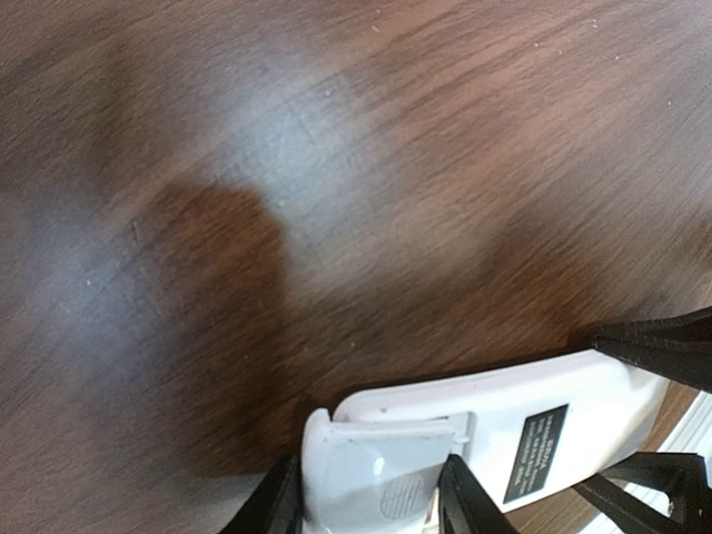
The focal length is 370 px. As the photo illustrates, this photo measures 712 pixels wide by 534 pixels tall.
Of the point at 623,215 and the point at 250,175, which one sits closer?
the point at 250,175

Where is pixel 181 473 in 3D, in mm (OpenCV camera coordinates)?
(-52, 56, 88)

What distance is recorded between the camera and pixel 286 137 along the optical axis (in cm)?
8.2

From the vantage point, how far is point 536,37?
0.317ft

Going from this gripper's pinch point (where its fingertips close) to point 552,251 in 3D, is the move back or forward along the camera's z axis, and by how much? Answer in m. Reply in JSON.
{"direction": "forward", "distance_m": 0.018}

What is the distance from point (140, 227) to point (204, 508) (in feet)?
0.274

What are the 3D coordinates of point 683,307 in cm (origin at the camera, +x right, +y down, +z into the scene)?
(17.0, 1.6, 14.9)

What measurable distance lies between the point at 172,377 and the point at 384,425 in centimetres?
5.4

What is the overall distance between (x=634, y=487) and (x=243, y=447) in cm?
23.9

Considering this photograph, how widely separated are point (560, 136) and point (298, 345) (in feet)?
0.339

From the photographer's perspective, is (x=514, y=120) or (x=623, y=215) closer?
(x=514, y=120)

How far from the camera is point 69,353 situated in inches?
2.91

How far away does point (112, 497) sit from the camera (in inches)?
3.25

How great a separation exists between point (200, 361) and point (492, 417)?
76mm

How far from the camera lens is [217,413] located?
8.9 cm

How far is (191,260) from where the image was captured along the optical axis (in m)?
0.081

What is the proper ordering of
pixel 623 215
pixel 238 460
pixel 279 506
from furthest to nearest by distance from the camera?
pixel 623 215
pixel 238 460
pixel 279 506

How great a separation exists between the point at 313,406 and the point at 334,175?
60mm

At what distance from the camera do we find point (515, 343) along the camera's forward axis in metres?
0.113

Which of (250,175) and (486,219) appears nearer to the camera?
(250,175)

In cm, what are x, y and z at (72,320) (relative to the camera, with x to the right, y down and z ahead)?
(-7.3, 1.1, 7.3)

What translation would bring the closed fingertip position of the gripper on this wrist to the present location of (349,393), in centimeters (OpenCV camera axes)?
(-0.5, -2.2, 0.5)

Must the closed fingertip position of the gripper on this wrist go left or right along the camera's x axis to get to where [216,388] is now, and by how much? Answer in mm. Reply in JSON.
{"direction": "left", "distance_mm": 39}

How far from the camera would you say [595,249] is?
0.118m

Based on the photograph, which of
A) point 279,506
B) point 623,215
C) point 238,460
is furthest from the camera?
point 623,215

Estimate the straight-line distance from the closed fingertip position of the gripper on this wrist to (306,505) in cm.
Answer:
2.0

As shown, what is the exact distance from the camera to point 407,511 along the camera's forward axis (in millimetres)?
89
